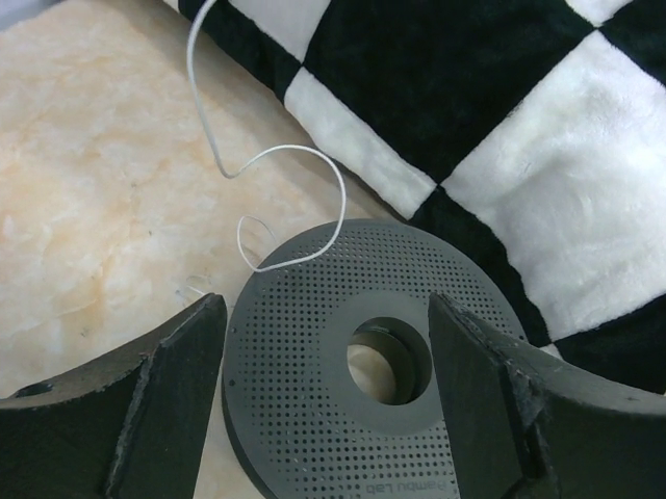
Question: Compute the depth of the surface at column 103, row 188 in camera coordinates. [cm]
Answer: 35.6

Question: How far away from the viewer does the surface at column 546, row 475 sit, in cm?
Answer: 7.1

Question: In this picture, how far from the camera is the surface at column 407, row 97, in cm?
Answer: 31.3

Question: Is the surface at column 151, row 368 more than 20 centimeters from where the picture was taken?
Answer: No

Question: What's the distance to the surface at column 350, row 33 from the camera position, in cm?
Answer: 32.3

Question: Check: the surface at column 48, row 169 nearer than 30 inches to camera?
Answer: Yes

